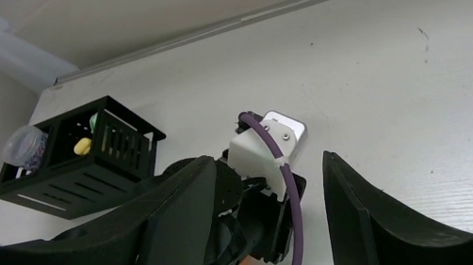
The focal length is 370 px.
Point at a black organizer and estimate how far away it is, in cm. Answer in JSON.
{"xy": [71, 186], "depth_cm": 50.9}
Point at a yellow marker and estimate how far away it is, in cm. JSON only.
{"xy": [82, 148], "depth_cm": 47.2}
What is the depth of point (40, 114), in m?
0.82
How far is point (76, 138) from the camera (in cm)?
54.2
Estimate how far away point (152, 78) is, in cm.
71.4
